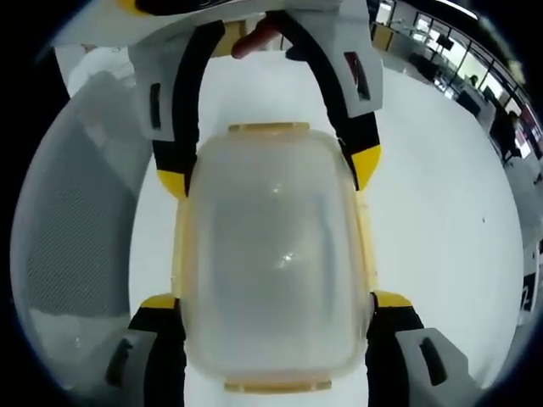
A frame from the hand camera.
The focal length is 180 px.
- depth of the spot at (378, 252)
- 162 millimetres.
- The spot at (180, 183) and the spot at (403, 100): which is further from the camera?
- The spot at (403, 100) is the more distant one.
- Is distance camera to the spot at (263, 82) smaller than 200 millimetres?
- no
